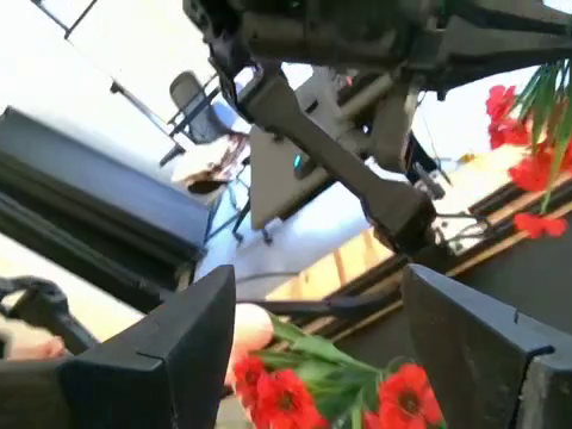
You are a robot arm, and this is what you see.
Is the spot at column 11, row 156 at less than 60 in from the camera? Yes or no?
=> no
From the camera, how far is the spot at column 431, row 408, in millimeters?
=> about 194 mm
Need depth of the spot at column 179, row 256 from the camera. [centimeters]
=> about 329.2 cm
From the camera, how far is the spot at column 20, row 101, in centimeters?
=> about 299.1 cm
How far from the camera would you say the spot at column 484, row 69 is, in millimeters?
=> about 223 mm
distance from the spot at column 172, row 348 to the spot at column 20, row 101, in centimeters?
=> about 368.5 cm
